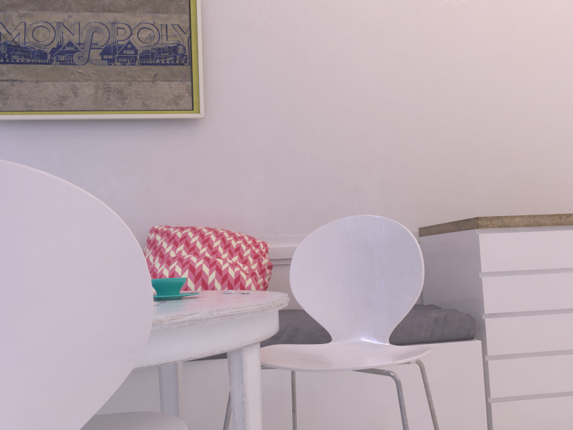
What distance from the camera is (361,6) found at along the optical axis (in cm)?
299

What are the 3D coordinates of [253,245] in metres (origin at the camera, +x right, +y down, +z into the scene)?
(-0.14, 0.13, 2.60)

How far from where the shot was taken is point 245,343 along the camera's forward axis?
3.58 feet

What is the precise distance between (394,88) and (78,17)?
1.55 metres

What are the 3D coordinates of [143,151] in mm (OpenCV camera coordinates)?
(-673, -298, 2794)

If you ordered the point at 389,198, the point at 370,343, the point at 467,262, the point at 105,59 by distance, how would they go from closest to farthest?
1. the point at 370,343
2. the point at 467,262
3. the point at 105,59
4. the point at 389,198

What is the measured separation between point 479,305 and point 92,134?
1867mm

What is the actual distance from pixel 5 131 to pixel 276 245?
1.34 meters

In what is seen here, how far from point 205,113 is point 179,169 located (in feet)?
0.98

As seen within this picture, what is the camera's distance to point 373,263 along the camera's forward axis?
6.04 feet

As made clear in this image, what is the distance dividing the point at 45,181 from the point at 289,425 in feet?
5.10

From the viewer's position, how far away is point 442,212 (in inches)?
116

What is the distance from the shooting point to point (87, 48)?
2.74 m

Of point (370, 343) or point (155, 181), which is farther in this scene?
point (155, 181)

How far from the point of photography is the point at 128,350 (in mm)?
771

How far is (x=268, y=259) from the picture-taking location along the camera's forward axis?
2.59m

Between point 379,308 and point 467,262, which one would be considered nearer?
point 379,308

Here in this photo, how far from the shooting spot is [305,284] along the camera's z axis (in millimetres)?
1890

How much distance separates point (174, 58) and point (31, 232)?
2.22 m

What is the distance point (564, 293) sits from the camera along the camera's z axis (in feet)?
7.41

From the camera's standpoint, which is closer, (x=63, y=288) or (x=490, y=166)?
(x=63, y=288)

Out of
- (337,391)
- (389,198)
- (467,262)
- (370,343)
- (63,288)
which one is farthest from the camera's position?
(389,198)

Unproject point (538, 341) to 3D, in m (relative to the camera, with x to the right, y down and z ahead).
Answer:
(0.96, 0.48, 2.23)
